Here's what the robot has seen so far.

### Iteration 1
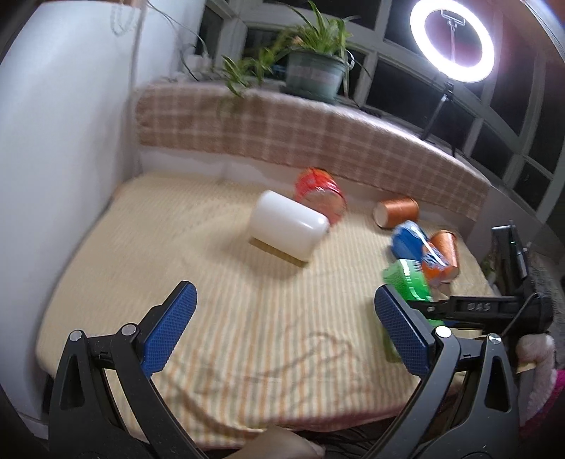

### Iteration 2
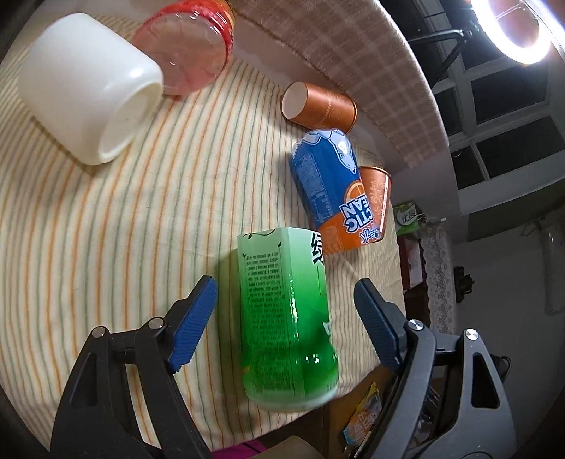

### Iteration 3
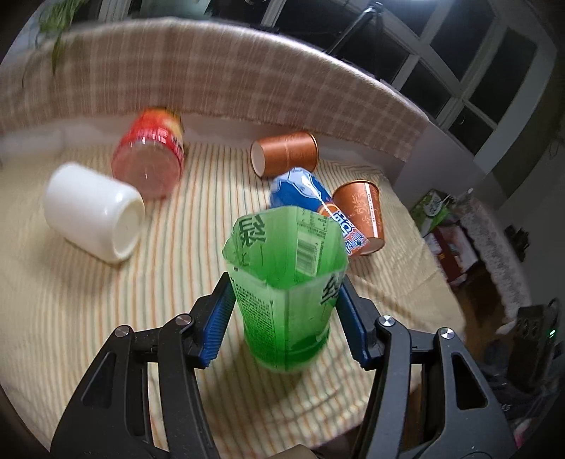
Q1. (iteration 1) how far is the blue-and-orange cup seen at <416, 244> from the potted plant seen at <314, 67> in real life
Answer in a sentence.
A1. The potted plant seen at <314, 67> and the blue-and-orange cup seen at <416, 244> are 16.3 inches apart.

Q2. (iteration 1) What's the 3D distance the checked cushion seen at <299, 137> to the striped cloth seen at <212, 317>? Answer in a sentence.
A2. A string stretched from the checked cushion seen at <299, 137> to the striped cloth seen at <212, 317> would measure 13.4 inches.

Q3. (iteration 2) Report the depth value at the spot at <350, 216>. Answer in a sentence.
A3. The range from the camera to the spot at <350, 216> is 7.6 inches.

